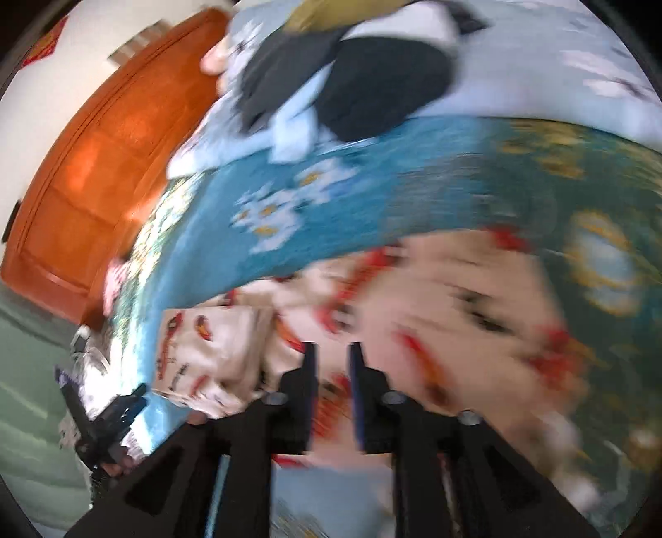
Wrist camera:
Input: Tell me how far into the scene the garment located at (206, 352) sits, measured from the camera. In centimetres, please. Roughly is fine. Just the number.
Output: 26
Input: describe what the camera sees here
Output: A black gripper reaches over a bed with a blue flowered cover, where a beige cloth with red car prints is spread out and more clothes are piled farther back.
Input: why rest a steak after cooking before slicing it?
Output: Resting helps it hold on to more of its juices when you cut it.
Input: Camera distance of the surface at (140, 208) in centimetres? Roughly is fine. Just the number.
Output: 78
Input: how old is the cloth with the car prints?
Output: can't tell from the photo
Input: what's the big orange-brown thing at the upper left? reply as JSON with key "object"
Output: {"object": "wooden headboard"}
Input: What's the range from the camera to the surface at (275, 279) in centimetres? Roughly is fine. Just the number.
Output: 26
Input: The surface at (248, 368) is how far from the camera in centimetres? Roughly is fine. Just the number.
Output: 22
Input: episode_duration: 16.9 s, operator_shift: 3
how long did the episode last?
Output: 16.9 s
